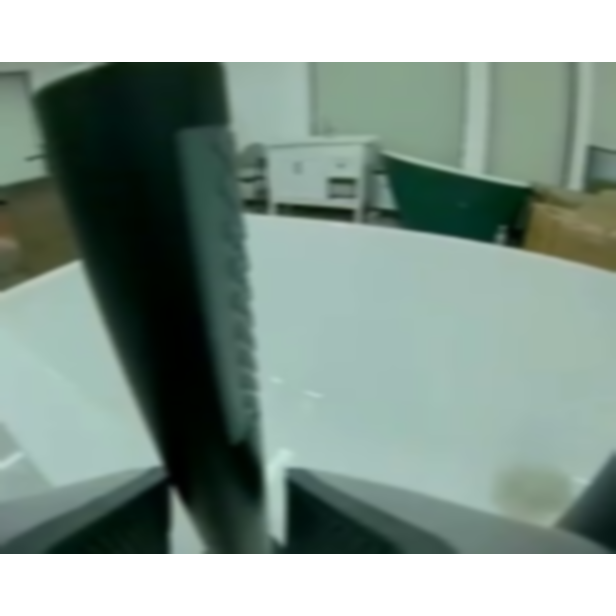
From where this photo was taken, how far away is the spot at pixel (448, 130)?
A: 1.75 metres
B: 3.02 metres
B: 3.02 metres
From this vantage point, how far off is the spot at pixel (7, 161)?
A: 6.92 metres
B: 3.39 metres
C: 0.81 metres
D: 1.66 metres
B: 3.39 metres
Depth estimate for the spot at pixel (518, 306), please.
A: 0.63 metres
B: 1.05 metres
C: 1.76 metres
A: 0.63 metres
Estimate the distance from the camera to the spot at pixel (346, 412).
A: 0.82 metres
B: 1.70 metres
A: 0.82 metres
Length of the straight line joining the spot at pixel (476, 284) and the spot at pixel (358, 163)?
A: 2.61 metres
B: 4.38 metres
A: 2.61 metres
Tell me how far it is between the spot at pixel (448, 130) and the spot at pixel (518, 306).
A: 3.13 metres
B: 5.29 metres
A: 3.13 metres
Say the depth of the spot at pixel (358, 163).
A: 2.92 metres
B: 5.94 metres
A: 2.92 metres
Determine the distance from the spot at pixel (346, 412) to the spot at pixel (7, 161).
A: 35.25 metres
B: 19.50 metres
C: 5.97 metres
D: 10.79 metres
C: 5.97 metres
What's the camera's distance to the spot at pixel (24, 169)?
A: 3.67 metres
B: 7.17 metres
A: 3.67 metres
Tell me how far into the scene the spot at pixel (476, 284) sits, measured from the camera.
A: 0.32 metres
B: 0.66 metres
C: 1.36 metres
B: 0.66 metres
